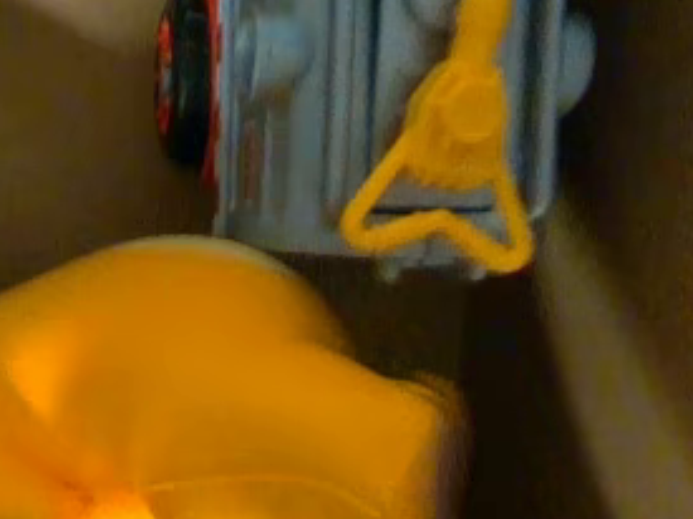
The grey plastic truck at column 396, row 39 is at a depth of 0.110 m.
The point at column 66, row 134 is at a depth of 0.159 m.
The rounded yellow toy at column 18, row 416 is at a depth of 0.104 m.
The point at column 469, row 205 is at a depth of 0.112 m.
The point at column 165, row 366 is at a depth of 0.104 m.
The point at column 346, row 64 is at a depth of 0.110 m.
